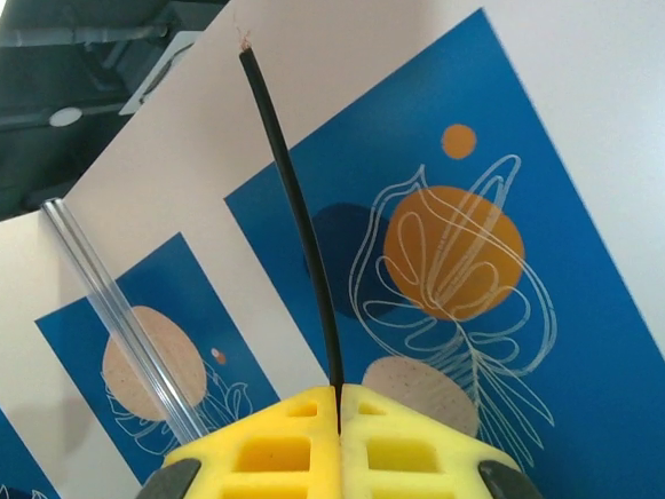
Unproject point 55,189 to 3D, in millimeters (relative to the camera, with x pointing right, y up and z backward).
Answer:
(-2592, 563, -4178)

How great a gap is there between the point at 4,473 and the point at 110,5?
2.748 metres

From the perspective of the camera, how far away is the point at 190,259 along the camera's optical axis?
74.5 centimetres

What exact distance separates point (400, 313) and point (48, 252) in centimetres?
68.0

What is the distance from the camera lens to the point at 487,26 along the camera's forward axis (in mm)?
411

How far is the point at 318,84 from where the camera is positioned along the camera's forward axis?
518mm

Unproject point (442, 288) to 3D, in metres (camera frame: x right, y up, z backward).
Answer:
(0.129, -0.046, -0.530)

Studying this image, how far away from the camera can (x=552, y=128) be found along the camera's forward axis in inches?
16.26

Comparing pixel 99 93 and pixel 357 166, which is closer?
pixel 357 166

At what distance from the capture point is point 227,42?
0.561 m

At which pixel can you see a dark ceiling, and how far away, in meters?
(73, 68), 3.033 meters

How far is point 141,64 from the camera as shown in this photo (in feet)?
10.091

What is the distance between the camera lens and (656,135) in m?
0.375

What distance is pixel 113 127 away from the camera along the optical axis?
3.556 m

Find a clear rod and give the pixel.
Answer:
[119,319]

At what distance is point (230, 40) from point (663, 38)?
1.473 ft

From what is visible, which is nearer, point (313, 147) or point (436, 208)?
point (436, 208)

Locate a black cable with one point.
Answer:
(295, 215)

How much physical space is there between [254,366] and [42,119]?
3.446m

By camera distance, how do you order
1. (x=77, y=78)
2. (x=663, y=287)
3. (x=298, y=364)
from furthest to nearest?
1. (x=77, y=78)
2. (x=298, y=364)
3. (x=663, y=287)
